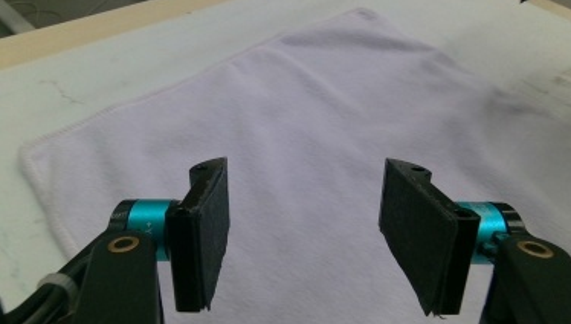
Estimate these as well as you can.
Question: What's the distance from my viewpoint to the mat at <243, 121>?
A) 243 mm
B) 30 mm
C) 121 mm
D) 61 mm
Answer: A

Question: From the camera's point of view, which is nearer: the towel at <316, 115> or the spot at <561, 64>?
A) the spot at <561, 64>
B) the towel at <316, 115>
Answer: B

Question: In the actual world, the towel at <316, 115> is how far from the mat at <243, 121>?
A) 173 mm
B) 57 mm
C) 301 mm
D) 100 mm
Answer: B

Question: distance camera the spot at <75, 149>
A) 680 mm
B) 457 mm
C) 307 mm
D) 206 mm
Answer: D

